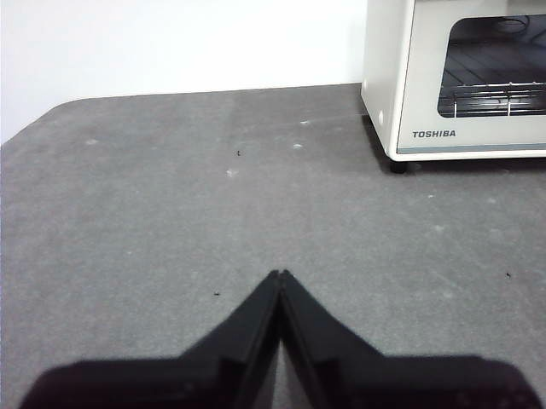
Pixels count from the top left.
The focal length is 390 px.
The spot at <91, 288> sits thirty centimetres from the camera.
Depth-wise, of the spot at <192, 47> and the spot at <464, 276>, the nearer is the spot at <464, 276>.
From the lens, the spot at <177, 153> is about fifty centimetres away.
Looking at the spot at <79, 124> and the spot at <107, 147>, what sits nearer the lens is the spot at <107, 147>.
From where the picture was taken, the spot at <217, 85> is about seventy-one centimetres away.
